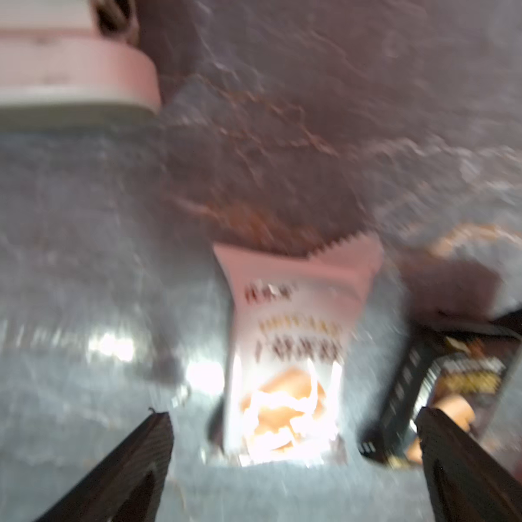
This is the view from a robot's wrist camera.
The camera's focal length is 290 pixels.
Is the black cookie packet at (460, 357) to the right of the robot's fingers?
yes
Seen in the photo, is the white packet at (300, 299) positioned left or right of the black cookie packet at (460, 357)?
left
